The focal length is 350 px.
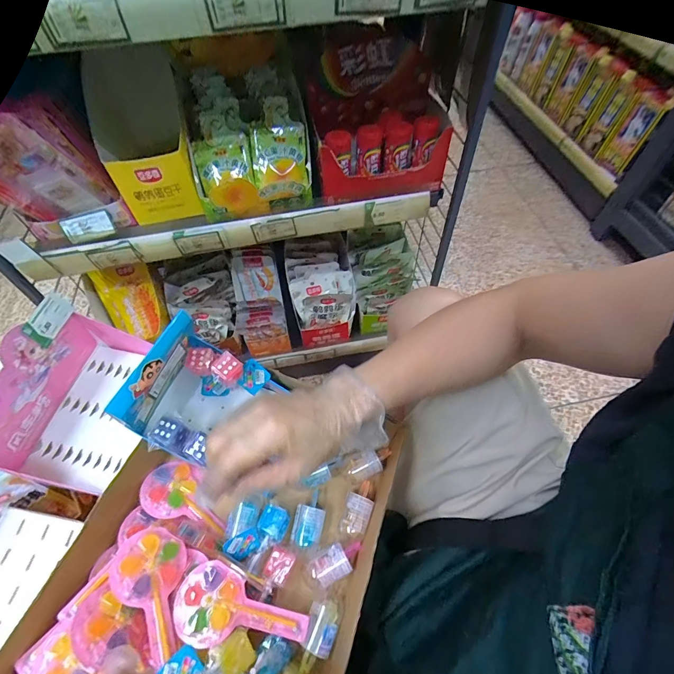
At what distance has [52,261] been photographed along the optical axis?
1.582 feet

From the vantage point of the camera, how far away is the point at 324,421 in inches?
11.56

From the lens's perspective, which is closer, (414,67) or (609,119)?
(414,67)

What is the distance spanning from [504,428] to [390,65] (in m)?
0.470

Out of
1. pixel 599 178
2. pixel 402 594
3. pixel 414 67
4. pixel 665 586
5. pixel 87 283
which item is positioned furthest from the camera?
pixel 599 178

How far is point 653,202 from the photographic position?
98.6cm

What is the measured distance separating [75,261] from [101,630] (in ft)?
1.421

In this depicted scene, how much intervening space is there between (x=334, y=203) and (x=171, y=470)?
1.378 ft

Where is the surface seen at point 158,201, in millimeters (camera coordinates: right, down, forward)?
(-244, -185, 486)

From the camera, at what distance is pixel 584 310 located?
0.294 meters

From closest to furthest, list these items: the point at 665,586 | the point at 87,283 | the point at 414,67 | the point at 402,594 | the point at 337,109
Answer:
the point at 665,586, the point at 402,594, the point at 414,67, the point at 337,109, the point at 87,283

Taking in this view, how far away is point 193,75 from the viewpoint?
0.463 meters

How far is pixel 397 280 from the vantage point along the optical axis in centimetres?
69.1

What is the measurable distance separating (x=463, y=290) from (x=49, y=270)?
95.5 cm

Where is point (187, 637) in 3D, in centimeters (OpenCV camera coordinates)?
(-14.2, 28.4, 33.5)

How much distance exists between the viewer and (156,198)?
481mm

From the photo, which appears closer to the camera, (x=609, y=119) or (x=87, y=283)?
(x=87, y=283)

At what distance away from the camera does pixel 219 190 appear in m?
0.463

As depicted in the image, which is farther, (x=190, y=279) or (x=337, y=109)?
(x=190, y=279)

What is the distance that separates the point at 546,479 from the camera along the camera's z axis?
0.379 metres

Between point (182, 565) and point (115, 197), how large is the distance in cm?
46.2

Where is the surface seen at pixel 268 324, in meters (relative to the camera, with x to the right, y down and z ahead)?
(-0.118, -0.021, 0.610)

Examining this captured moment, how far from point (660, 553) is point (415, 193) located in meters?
0.485
